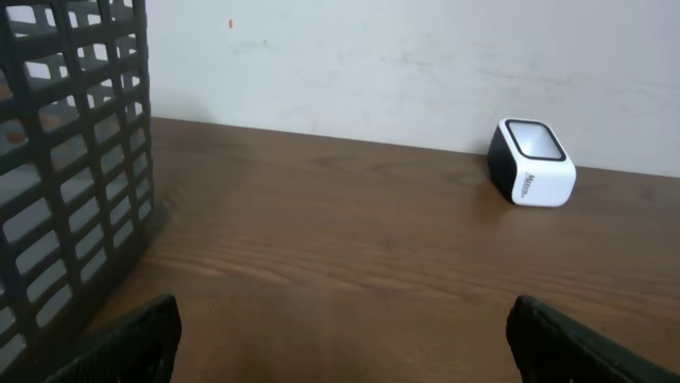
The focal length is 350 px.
- true distance pixel (607, 273) to pixel (203, 232) (centimeters): 44.7
- front-most of pixel (442, 248), pixel (153, 283): pixel (153, 283)
- pixel (457, 145) → pixel (442, 248) length (centimeters): 29.1
- camera range to pixel (457, 145) (centimeters): 62.1
- pixel (578, 113) distance from viewpoint (centimeters): 58.2
